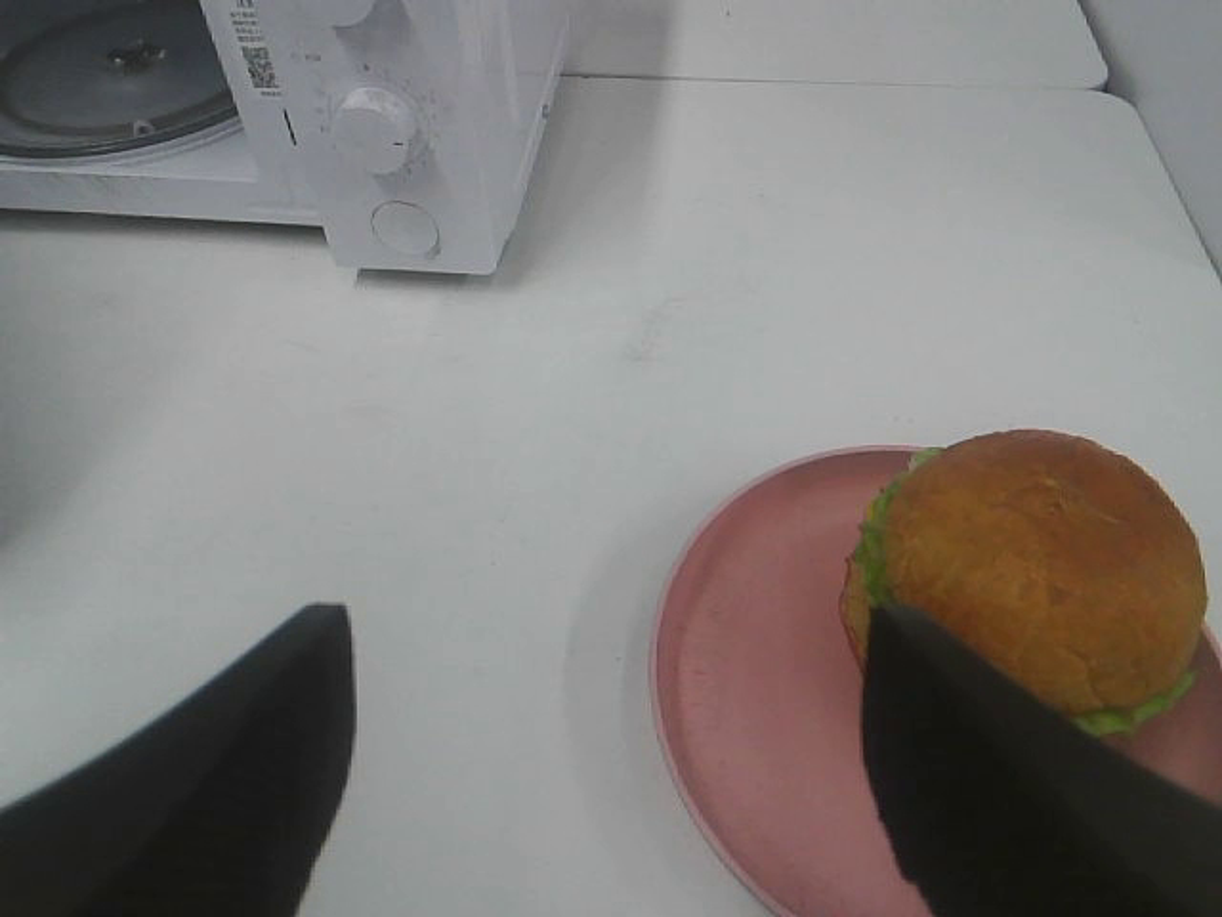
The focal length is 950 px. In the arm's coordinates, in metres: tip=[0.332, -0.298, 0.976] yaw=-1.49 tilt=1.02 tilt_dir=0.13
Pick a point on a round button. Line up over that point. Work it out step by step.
Round button: at (405, 228)
Spot straight below the gripper: below the picture
Gap right in the picture ≈ -0.120 m
Gap up in the picture ≈ 0.346 m
Picture right, in the arm's axes = (cos(yaw), sin(yaw)) = (cos(-1.49), sin(-1.49)) = (0.081, -0.997)
Picture up, in the arm's axes = (-sin(yaw), cos(yaw)) = (0.997, 0.081)
Move = gap right · picture right + gap up · picture up = -0.120 · (0.081, -0.997) + 0.346 · (0.997, 0.081) = (0.335, 0.148) m
Target = tip + move = (0.332, -0.298) + (0.335, 0.148) = (0.667, -0.150) m
Distance to move = √(0.335² + 0.148²) = 0.366 m
Already lined up (within 0.02 m)? 0.366 ≥ 0.02, so no
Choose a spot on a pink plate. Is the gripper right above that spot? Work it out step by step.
Pink plate: at (757, 679)
Spot straight below the gripper: below the picture
Gap right in the picture ≈ 0.043 m
Gap up in the picture ≈ 0.097 m
Picture right, in the arm's axes = (cos(yaw), sin(yaw)) = (cos(-1.49), sin(-1.49)) = (0.081, -0.997)
Picture up, in the arm's axes = (-sin(yaw), cos(yaw)) = (0.997, 0.081)
Move = gap right · picture right + gap up · picture up = 0.043 · (0.081, -0.997) + 0.097 · (0.997, 0.081) = (0.100, -0.035) m
Target = tip + move = (0.332, -0.298) + (0.100, -0.035) = (0.432, -0.333) m
Distance to move = √(0.100² + (-0.035)²) = 0.106 m
Lined up (within 0.02 m)? 0.106 ≥ 0.02, so no
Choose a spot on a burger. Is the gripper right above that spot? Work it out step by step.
Burger: at (1028, 539)
Spot straight below the gripper: below the picture
Gap right in the picture ≈ 0.125 m
Gap up in the picture ≈ 0.107 m
Picture right, in the arm's axes = (cos(yaw), sin(yaw)) = (cos(-1.49), sin(-1.49)) = (0.081, -0.997)
Picture up, in the arm's axes = (-sin(yaw), cos(yaw)) = (0.997, 0.081)
Move = gap right · picture right + gap up · picture up = 0.125 · (0.081, -0.997) + 0.107 · (0.997, 0.081) = (0.117, -0.116) m
Target = tip + move = (0.332, -0.298) + (0.117, -0.116) = (0.449, -0.414) m
Distance to move = √(0.117² + (-0.116)²) = 0.165 m
Lined up (within 0.02 m)? 0.165 ≥ 0.02, so no
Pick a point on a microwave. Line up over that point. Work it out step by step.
Microwave: at (379, 123)
Spot straight below the gripper: below the picture
Gap right in the picture ≈ -0.113 m
Gap up in the picture ≈ 0.333 m
Picture right, in the arm's axes = (cos(yaw), sin(yaw)) = (cos(-1.49), sin(-1.49)) = (0.081, -0.997)
Picture up, in the arm's axes = (-sin(yaw), cos(yaw)) = (0.997, 0.081)
Move = gap right · picture right + gap up · picture up = -0.113 · (0.081, -0.997) + 0.333 · (0.997, 0.081) = (0.323, 0.140) m
Target = tip + move = (0.332, -0.298) + (0.323, 0.140) = (0.655, -0.158) m
Distance to move = √(0.323² + 0.140²) = 0.352 m
Already lined up (within 0.02 m)? 0.352 ≥ 0.02, so no
